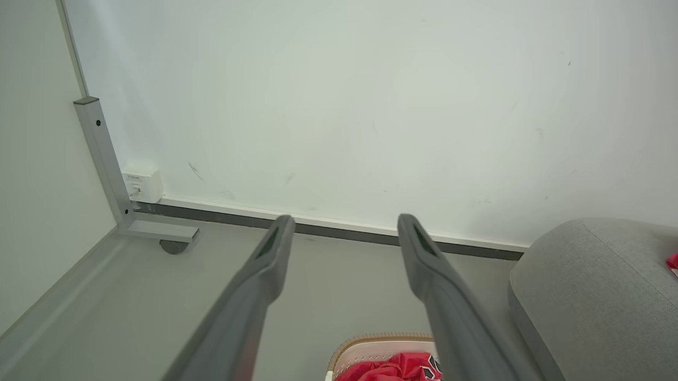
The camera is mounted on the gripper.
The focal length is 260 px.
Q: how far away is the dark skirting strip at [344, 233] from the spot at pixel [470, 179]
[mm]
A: 406 millimeters.
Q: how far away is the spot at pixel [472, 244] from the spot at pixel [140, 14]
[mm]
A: 1067 millimeters.
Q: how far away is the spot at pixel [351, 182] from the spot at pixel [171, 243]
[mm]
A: 509 millimeters.
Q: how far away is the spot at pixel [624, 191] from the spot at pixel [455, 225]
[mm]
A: 515 millimeters.
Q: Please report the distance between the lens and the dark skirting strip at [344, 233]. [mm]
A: 834 millimeters.
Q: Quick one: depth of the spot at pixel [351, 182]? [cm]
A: 74.2 centimeters.
